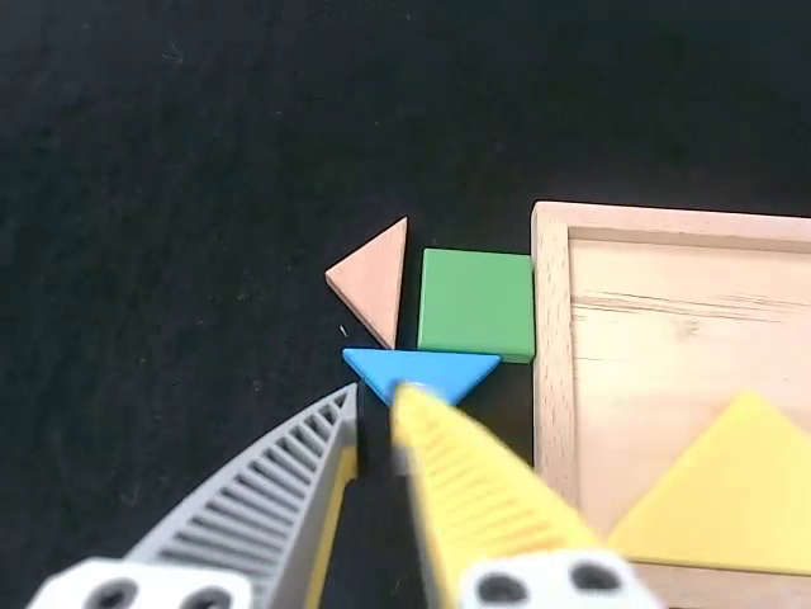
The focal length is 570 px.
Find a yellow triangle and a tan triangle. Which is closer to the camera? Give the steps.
Yellow triangle: pixel (722, 490), depth: about 16.0 cm
Tan triangle: pixel (375, 279), depth: about 18.6 cm
Compare the depths: 16.0 < 18.6
Answer: yellow triangle
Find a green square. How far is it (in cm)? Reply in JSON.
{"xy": [474, 306], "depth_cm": 18.0}
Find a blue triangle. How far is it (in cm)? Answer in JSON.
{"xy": [423, 372], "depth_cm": 16.9}
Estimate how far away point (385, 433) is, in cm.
16.8
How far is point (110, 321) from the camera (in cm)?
18.2
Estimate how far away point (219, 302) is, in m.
0.185
